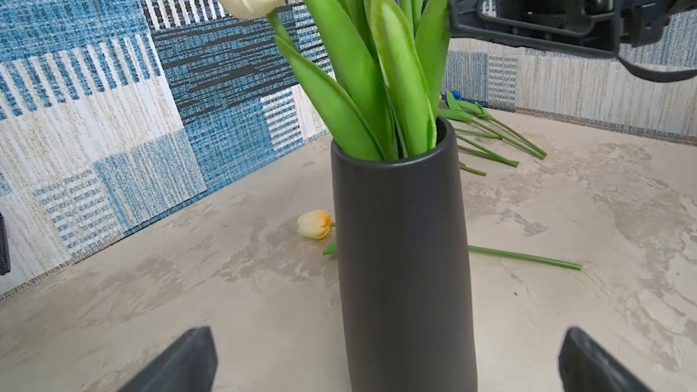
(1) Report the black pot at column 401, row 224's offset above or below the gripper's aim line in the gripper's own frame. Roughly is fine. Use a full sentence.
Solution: In the end effector's frame, the vertical correction needed to align with the black pot at column 401, row 224 is 3 cm down.
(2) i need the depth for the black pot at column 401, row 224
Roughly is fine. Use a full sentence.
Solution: The camera sees the black pot at a depth of 18 cm.
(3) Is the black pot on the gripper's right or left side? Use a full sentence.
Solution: Measured against the claw, the black pot lies right.
